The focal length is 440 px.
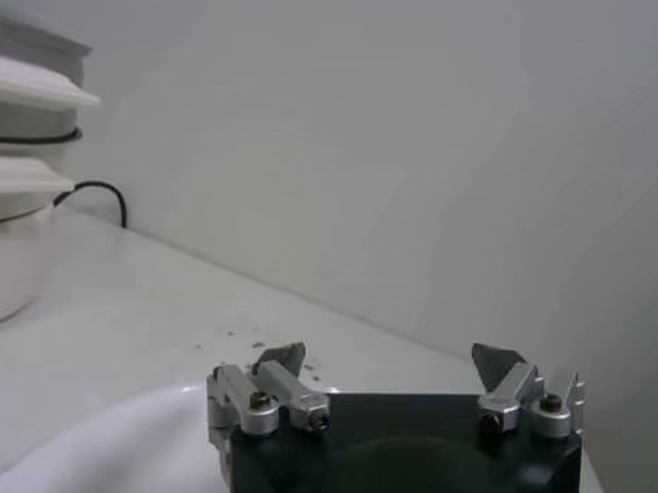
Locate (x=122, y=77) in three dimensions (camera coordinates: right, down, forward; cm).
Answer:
(-27.1, -22.4, 60.4)

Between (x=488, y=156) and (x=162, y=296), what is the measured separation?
1.273 ft

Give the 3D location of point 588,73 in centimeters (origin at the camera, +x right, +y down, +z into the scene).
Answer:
(27.3, -18.2, 43.5)

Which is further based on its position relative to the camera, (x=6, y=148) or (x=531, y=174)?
(x=531, y=174)

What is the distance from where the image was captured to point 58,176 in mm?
320

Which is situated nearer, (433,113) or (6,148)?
(6,148)

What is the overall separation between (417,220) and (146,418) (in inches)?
13.82

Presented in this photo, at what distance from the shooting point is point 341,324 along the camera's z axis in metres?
0.537

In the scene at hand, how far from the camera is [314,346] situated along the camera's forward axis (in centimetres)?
47.1

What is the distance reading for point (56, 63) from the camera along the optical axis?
317mm

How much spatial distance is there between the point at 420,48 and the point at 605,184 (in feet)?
0.828

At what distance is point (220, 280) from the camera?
1.860ft

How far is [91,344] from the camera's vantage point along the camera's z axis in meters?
0.374

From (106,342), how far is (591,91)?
0.525 meters

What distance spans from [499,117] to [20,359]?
1.595ft

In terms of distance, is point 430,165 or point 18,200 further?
point 430,165

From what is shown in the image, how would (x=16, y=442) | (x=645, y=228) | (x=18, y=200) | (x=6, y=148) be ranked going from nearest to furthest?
(x=16, y=442), (x=6, y=148), (x=18, y=200), (x=645, y=228)

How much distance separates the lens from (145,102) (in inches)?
23.57

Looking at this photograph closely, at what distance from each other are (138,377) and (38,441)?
0.082 m

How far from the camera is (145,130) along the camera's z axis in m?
0.606

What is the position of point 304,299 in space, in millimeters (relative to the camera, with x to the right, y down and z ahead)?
(-30, 69, 581)

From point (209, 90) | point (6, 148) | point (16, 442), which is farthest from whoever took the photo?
point (209, 90)

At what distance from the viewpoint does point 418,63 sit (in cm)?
48.6
